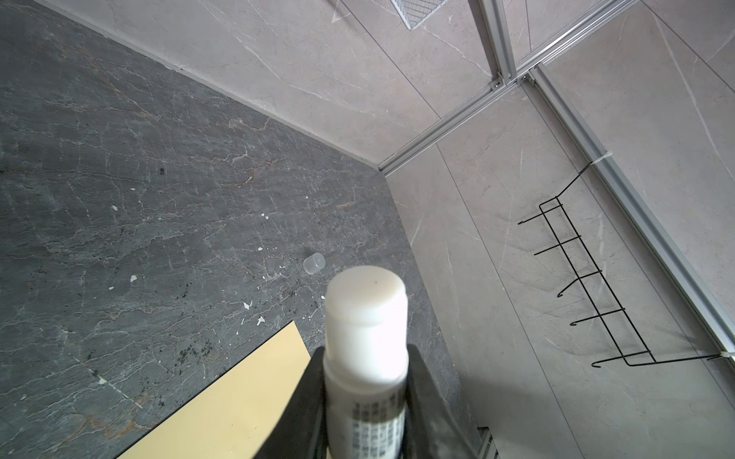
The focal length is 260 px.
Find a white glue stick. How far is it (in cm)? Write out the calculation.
Location: (366, 303)
Opposite edges: (323, 362), (408, 362)
Span in the image = 408 − 323 = 85 px
Actual span ≈ 2.3 cm
Distance = focal length × actual span / span in the image = 260 × 2.3 / 85 = 7.0 cm
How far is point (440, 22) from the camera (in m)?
0.490
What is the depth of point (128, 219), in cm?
25.5
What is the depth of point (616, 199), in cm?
53.6
